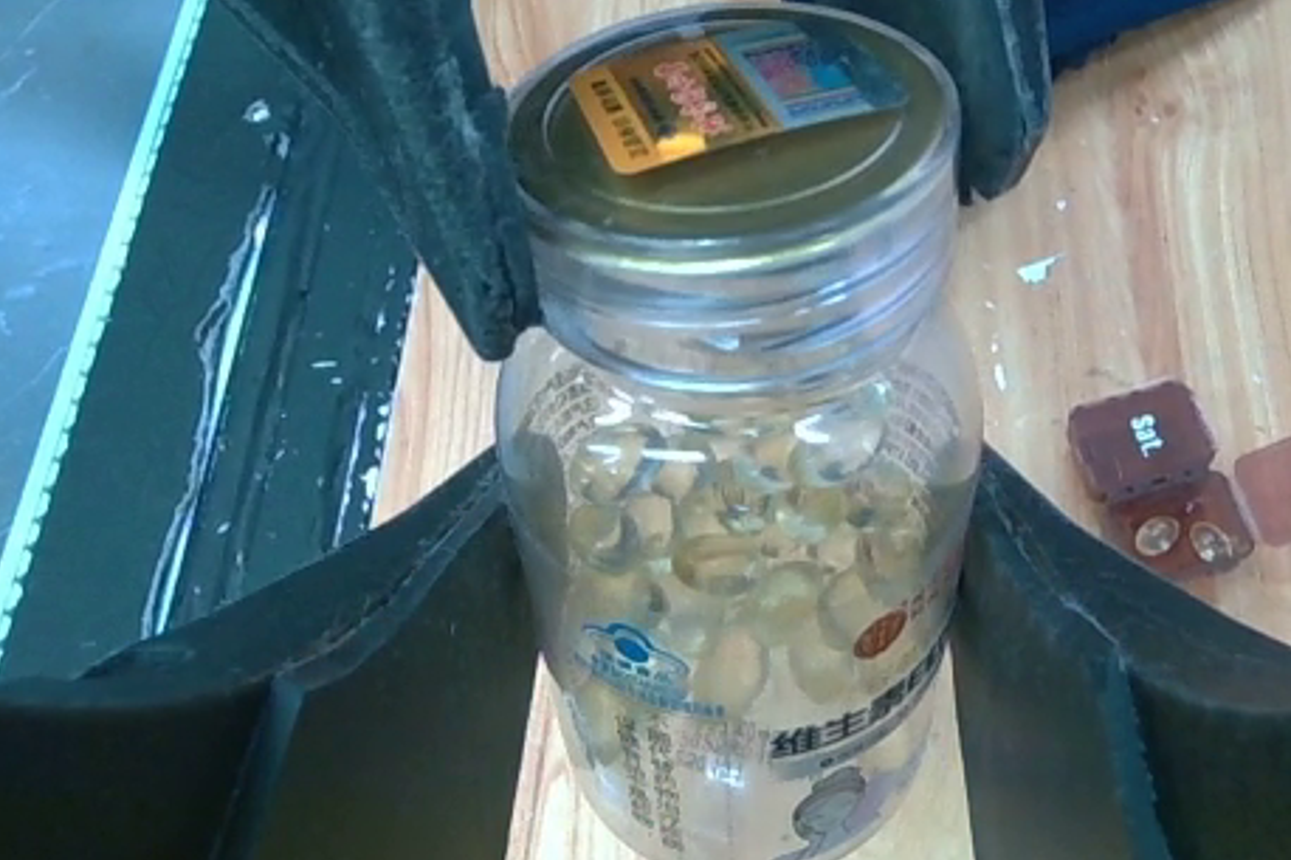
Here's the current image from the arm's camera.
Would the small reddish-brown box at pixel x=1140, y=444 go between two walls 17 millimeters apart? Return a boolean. False
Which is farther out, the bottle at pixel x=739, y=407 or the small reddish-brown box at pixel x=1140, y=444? small reddish-brown box
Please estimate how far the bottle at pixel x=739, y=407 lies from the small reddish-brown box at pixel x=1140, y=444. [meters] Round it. 0.26
